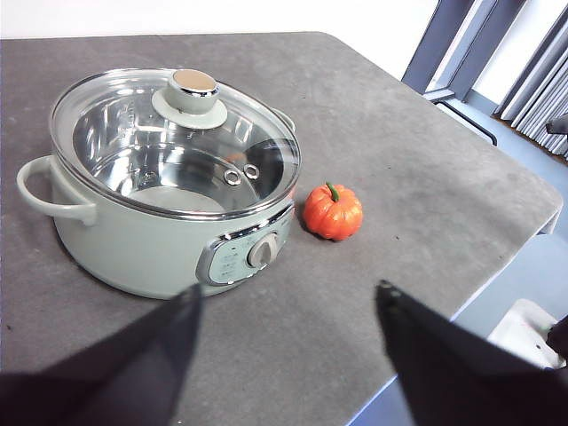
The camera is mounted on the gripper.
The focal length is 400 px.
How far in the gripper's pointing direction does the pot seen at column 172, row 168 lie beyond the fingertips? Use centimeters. Roughly 38.3 cm.
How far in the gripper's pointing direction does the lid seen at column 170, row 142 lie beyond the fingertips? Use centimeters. Roughly 36.9 cm.
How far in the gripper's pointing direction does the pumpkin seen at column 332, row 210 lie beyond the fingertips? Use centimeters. Roughly 37.9 cm.
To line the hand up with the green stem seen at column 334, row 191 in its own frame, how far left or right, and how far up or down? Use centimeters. It's 5.8 cm right and 8.8 cm down in the gripper's frame.
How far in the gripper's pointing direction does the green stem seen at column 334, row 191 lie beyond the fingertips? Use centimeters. Roughly 39.9 cm.
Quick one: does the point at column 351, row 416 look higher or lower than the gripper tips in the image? In the image, the point at column 351, row 416 appears lower than the gripper tips.
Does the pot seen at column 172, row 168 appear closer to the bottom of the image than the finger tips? No.
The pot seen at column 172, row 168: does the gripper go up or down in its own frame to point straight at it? For pointing at the pot seen at column 172, row 168, the required vertical shift in the gripper's frame is down.
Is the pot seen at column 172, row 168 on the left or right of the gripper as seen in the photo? The answer is left.
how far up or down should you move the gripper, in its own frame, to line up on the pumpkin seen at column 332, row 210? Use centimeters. The TCP, moving up or down in the end effector's frame to center on the pumpkin seen at column 332, row 210, needs to go 10.9 cm down.
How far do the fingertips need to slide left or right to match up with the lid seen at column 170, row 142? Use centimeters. 14.3 cm left, more or less.
